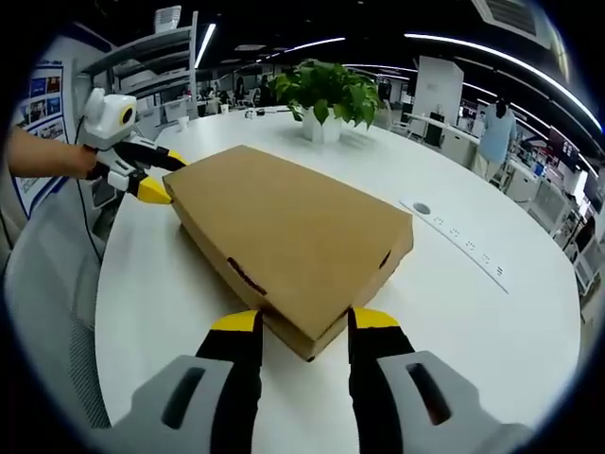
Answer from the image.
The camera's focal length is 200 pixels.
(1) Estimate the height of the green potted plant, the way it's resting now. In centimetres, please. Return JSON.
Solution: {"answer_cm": 25.5}
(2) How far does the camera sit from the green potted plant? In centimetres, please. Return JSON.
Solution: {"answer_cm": 50.5}
